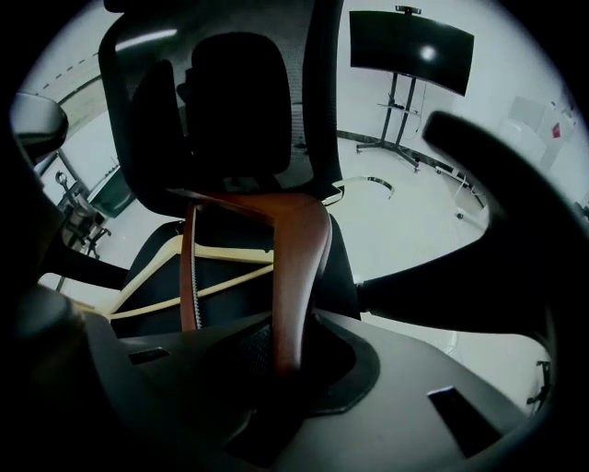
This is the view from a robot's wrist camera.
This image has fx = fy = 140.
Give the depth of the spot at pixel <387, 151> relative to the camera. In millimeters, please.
2170 millimeters.

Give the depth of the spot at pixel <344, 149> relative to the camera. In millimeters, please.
2255 millimeters.

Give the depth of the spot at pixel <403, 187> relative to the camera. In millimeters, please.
1593 millimeters.

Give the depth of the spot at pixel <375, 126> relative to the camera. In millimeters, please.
2122 millimeters.

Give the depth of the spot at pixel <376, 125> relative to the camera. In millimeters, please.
2084 millimeters.

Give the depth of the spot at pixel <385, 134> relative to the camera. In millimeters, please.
1952 millimeters.

